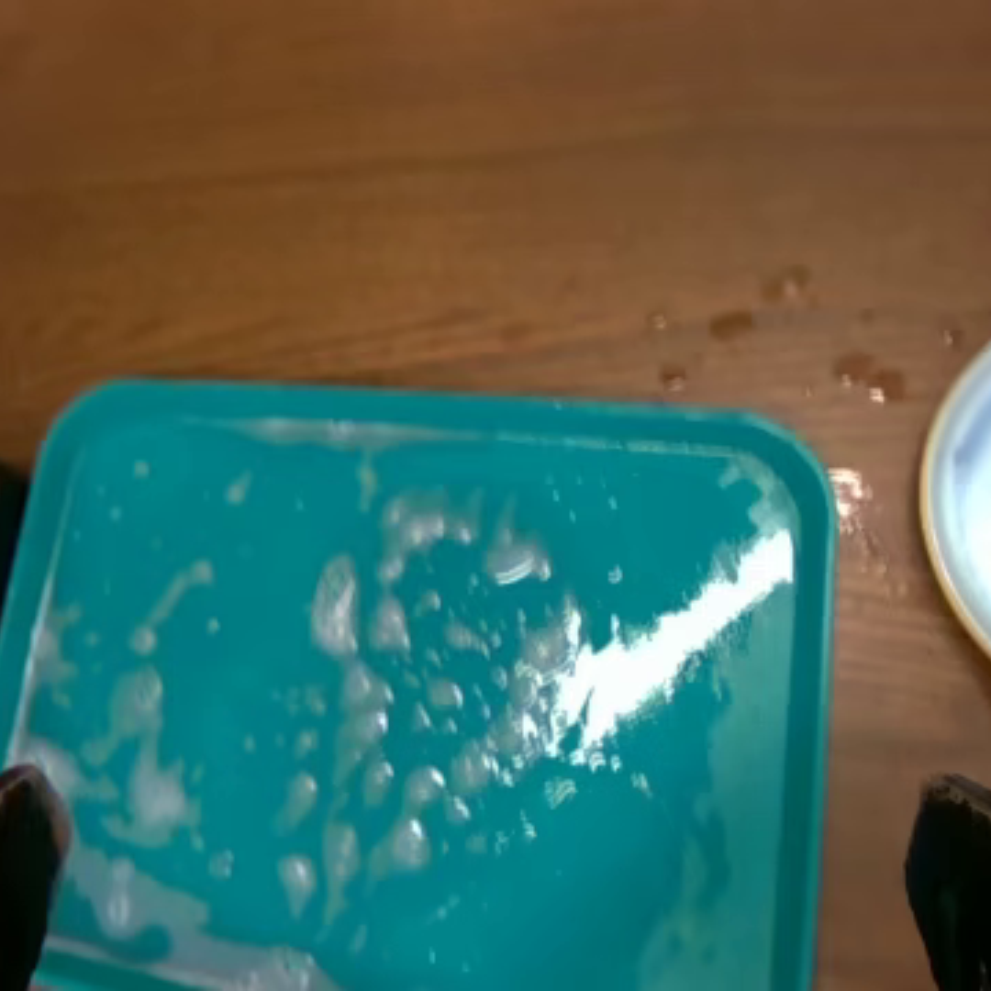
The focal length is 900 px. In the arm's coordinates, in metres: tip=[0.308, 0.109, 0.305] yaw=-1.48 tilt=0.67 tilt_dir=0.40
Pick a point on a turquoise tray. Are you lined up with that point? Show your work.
Turquoise tray: pixel (411, 678)
Spot straight below the gripper: (646, 715)
Offset right in the image ≈ -0.110 m
Offset up in the image ≈ 0.015 m
Image right, in the arm's axes = (cos(yaw), sin(yaw)) = (cos(-1.48), sin(-1.48)) = (0.091, -0.996)
Image up, in the arm's axes = (-sin(yaw), cos(yaw)) = (0.996, 0.091)
Move = offset right × image right + offset up × image up = -0.110 × (0.091, -0.996) + 0.015 × (0.996, 0.091) = (0.005, 0.111) m
New position = tip + move = (0.308, 0.109) + (0.005, 0.111) = (0.313, 0.220) m
Distance to move = √(0.005² + 0.111²) = 0.111 m
Lined up (within 0.02 m)? 0.111 ≥ 0.02, so no
